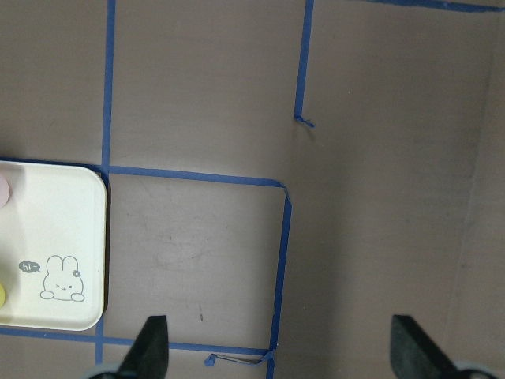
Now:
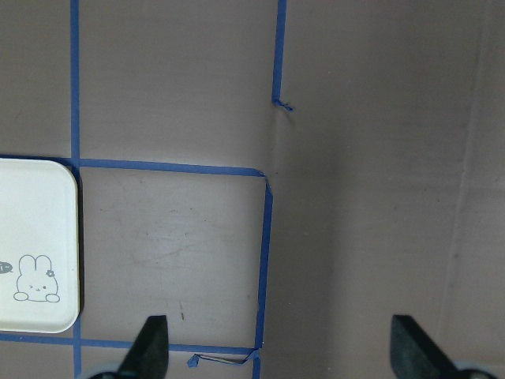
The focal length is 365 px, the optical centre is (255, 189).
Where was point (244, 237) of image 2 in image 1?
[262, 244]
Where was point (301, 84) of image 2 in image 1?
[321, 101]
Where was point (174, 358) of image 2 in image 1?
[192, 357]
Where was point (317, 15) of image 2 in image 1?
[339, 37]
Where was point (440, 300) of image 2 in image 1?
[446, 308]
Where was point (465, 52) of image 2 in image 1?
[477, 76]
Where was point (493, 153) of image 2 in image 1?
[500, 171]
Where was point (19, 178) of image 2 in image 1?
[51, 182]
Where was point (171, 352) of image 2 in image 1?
[189, 351]
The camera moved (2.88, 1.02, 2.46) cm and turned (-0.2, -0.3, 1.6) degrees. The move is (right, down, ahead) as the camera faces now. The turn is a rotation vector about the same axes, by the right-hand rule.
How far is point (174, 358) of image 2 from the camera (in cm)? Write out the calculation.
Match in image 1: (192, 357)
Lens distortion: small
Corrected for the turn = (192, 357) rotated by (0.2, 0.3, -1.6) degrees = (199, 357)
Disparity in x = 199 - 174 = 25 px
Pixels from centre = 199 - 255 = -56 px
Depth = (focal length * move right - pixels from centre * move ahead) / disparity = (365 * 2.88 - (-56) * 2.46) / 25 = (1051.2 - (-137.76)) / 25 = 1188.96 / 25 = 47.6 cm
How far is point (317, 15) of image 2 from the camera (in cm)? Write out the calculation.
Match in image 1: (339, 37)
Lens distortion: small
Corrected for the turn = (339, 37) rotated by (0.2, 0.3, -1.6) degrees = (337, 33)
Disparity in x = 337 - 317 = 20 px
Pixels from centre = 337 - 255 = 82 px
Depth = (focal length * move right - pixels from centre * move ahead) / disparity = (365 * 2.88 - 82 * 2.46) / 20 = (1051.2 - 201.72) / 20 = 849.48 / 20 = 42.5 cm
